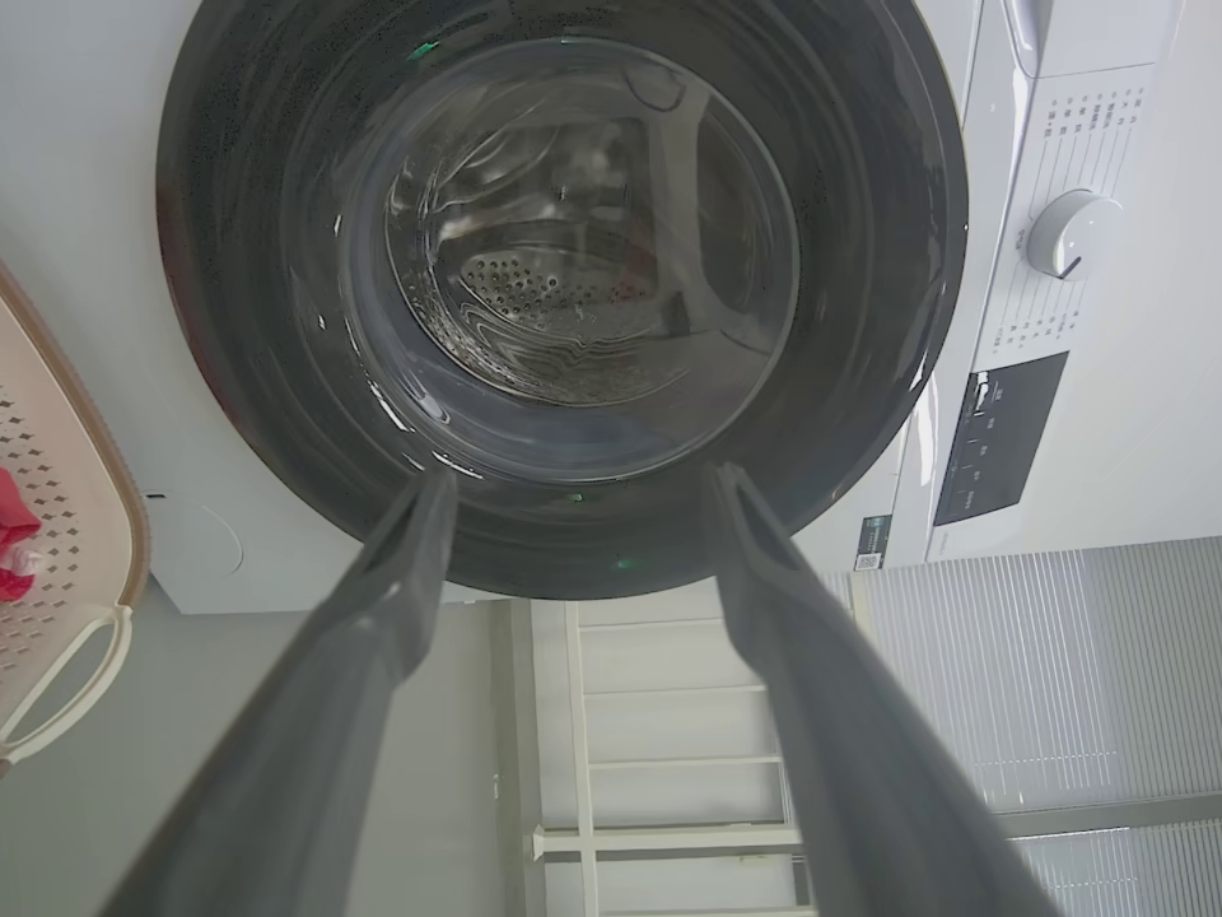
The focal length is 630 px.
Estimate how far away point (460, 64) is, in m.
0.361
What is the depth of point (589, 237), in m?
0.446
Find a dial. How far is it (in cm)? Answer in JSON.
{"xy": [1072, 236], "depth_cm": 40.8}
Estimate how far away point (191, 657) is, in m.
0.688
